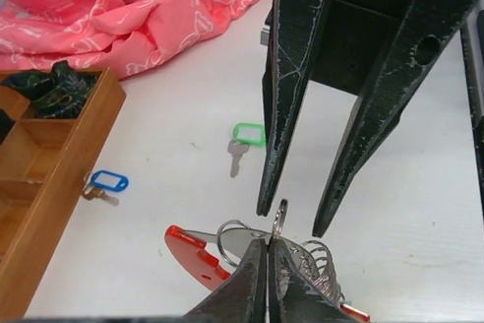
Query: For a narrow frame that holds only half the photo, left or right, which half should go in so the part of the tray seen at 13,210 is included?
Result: left
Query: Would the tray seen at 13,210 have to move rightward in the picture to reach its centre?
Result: yes
